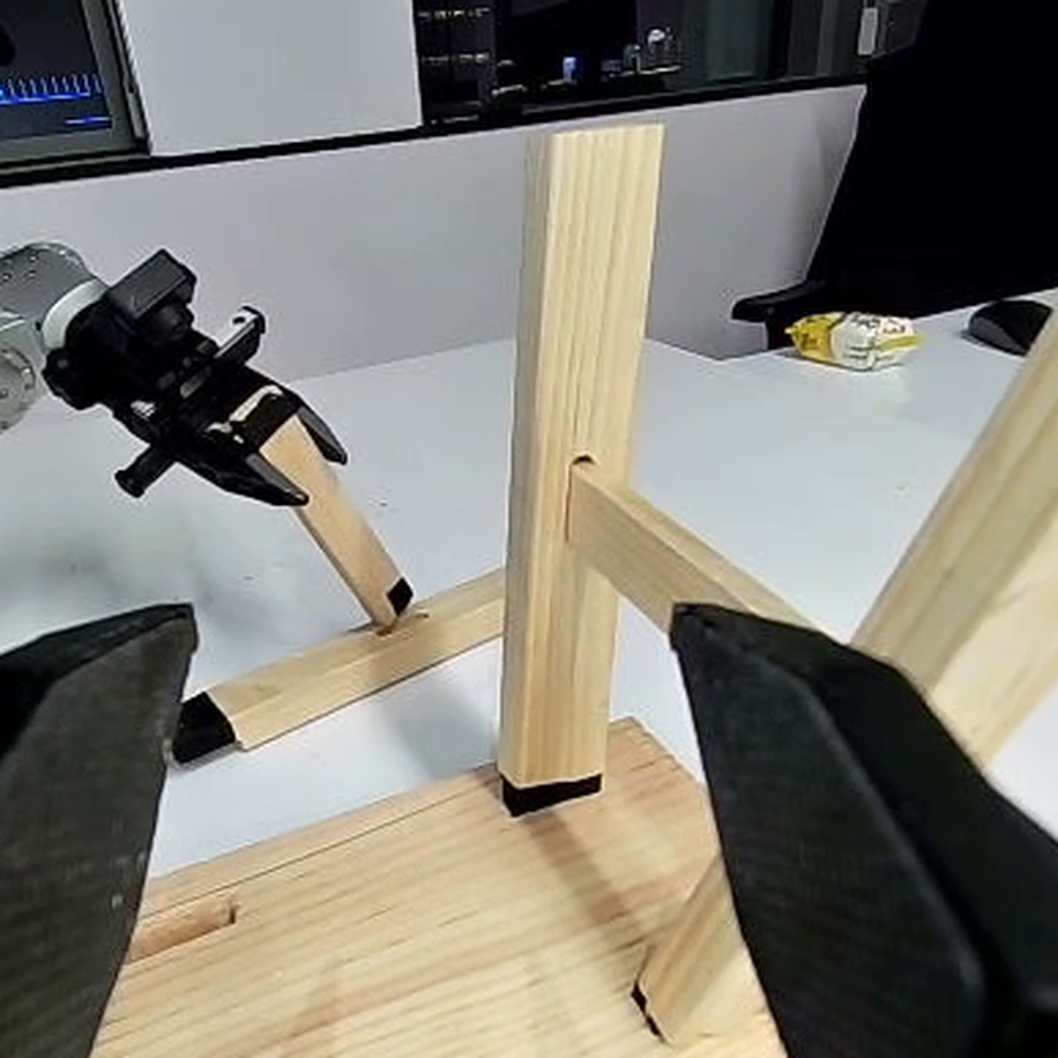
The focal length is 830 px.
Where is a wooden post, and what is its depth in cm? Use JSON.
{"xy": [597, 176], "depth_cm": 23.4}
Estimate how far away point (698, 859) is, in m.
0.27
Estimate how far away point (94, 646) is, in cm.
8.2
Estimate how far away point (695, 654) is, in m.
0.10
